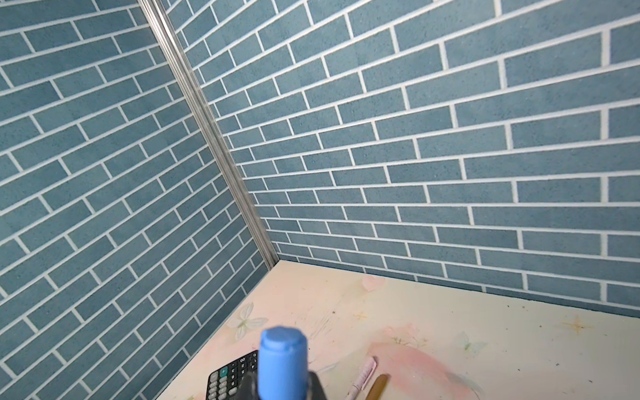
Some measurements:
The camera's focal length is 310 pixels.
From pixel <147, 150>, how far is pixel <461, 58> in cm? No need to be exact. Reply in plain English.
Close to 63 cm.
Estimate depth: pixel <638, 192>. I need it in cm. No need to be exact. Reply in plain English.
Roughly 44 cm.
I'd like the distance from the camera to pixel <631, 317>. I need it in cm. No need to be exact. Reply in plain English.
About 52 cm from the camera.
